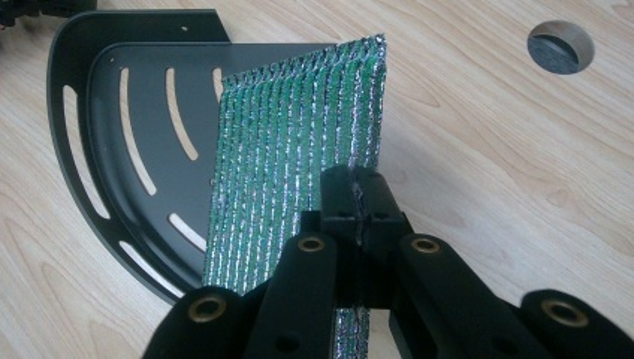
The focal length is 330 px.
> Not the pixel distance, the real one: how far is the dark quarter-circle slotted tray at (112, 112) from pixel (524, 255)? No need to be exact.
~0.33 metres
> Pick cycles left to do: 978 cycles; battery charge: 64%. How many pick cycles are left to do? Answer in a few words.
978 cycles
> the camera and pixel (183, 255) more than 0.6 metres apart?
no
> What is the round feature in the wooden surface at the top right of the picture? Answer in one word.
Hole
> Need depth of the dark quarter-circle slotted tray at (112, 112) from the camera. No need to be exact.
~0.26 metres
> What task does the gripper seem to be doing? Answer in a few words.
Moving a scouring pad at a corner shelf
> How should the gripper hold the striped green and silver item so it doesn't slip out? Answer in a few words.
Pinch it firmly between both fingers
